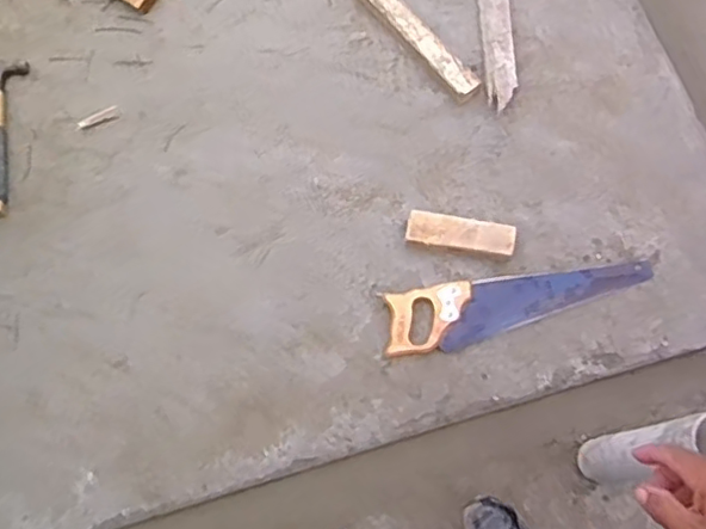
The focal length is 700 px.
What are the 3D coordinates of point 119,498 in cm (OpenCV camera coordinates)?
(-41.5, 41.7, 129.3)

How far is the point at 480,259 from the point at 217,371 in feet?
1.811

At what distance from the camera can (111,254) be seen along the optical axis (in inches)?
56.13

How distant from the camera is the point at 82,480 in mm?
1307

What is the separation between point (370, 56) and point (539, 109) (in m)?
0.383

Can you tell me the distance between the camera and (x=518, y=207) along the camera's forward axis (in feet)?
4.628

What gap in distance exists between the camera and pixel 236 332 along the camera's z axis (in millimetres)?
1377

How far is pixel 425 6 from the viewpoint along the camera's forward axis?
1.563 meters

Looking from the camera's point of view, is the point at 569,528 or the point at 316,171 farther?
the point at 316,171

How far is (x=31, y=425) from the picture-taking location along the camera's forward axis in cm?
134.1

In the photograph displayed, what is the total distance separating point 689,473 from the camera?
1.739ft

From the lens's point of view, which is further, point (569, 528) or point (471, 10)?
point (471, 10)

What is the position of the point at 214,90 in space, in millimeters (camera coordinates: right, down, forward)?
(-292, -368, 1496)

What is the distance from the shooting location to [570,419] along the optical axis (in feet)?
4.272

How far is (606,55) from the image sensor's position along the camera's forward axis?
4.904ft

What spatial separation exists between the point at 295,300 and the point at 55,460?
1.699 feet

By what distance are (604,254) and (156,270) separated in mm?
885

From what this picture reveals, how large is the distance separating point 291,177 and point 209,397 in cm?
45.8

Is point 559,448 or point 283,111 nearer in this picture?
point 559,448

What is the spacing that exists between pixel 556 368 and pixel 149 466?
0.773 meters

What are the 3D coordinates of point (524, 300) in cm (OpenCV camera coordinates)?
(33.1, 6.9, 134.7)
